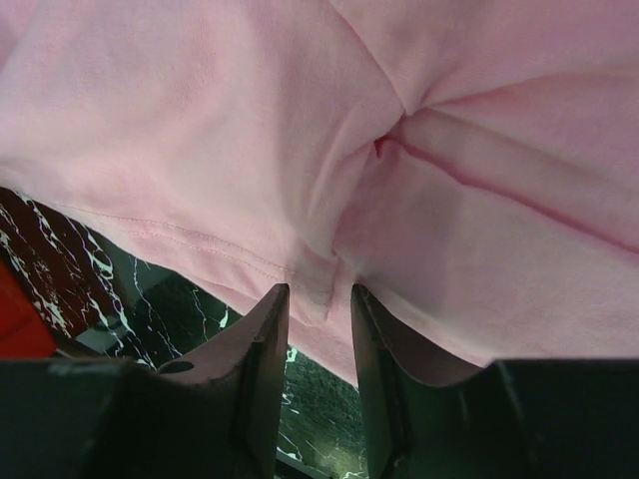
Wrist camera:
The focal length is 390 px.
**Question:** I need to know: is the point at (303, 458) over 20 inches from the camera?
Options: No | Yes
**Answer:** No

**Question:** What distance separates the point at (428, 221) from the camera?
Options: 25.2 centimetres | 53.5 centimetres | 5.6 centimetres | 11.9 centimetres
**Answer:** 11.9 centimetres

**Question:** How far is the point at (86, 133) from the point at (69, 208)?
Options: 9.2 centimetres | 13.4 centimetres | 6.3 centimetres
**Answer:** 6.3 centimetres

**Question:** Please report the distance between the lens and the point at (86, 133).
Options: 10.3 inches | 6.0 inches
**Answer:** 6.0 inches

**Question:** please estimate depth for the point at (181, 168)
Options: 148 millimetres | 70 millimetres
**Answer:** 148 millimetres

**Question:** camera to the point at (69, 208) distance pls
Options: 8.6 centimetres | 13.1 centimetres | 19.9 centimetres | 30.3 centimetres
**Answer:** 19.9 centimetres

